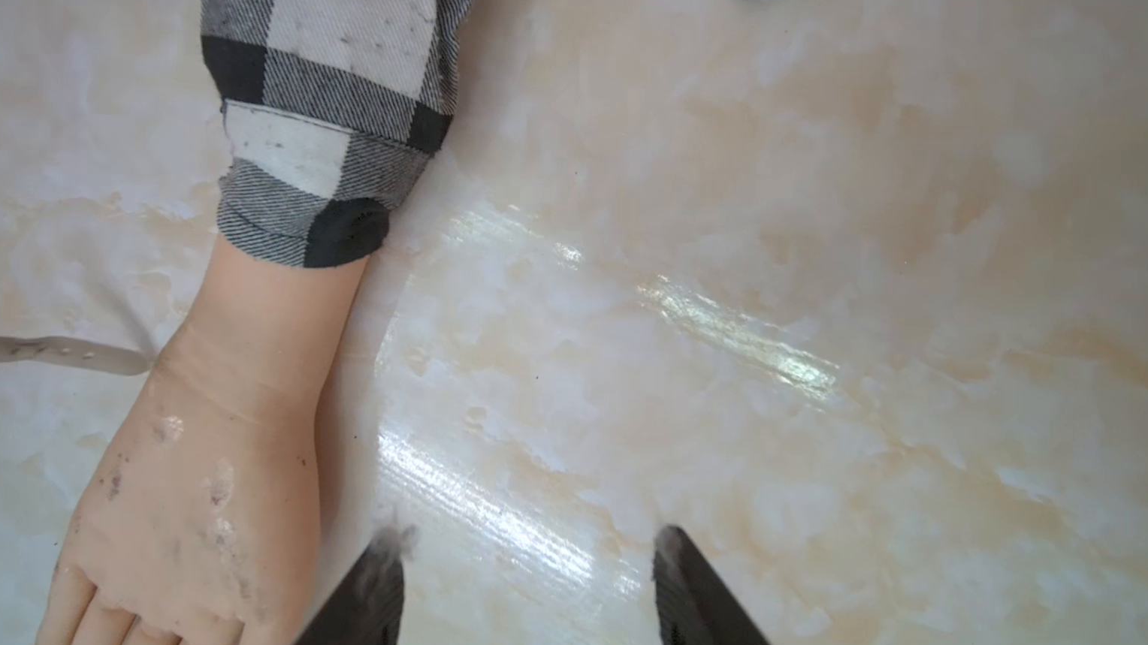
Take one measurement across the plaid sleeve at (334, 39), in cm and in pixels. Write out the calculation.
Real size ≈ 6.8 cm
Opposite edges: (201, 15), (455, 62)
Size in pixels = √((455 − 201)² + (62 − 15)²) = 258 px
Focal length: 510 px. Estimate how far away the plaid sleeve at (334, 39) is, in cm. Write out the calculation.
Depth = focal length × real size / size in pixels = 510 × 6.8 / 258 = 13.4 cm
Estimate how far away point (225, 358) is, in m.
0.155
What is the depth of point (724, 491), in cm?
17.3
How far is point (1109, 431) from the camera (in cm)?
15.5
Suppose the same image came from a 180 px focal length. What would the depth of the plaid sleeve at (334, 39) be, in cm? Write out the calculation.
Depth = focal length × real size / size in pixels = 180 × 6.8 / 258 = 4.7 cm
